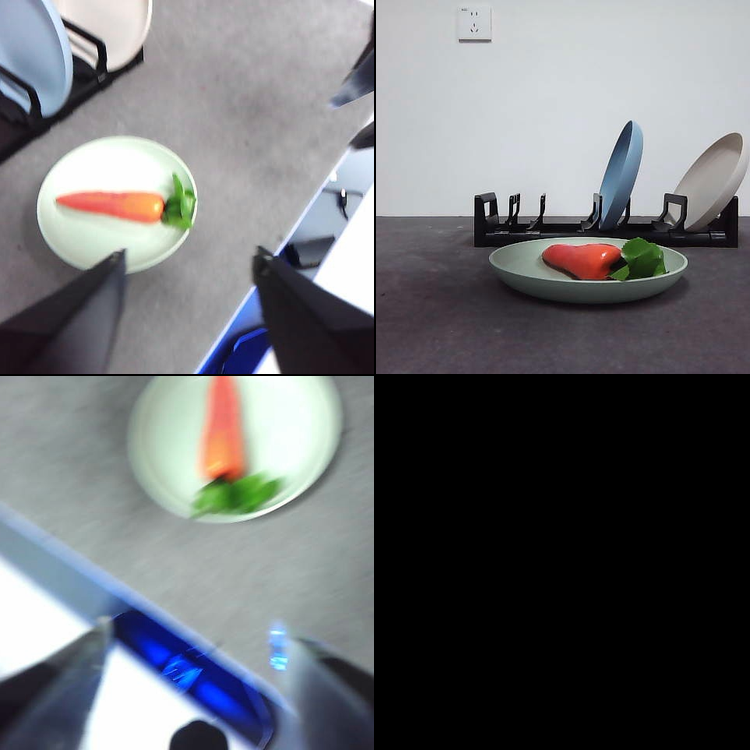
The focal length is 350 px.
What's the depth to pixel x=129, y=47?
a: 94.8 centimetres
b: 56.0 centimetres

b

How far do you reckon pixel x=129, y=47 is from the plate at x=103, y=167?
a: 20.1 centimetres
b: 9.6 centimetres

a

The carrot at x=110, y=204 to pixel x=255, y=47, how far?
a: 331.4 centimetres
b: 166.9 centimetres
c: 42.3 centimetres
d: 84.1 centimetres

c

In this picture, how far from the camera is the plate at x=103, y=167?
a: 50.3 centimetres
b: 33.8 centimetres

a

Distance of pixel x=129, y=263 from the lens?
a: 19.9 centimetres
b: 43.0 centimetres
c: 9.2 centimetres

b

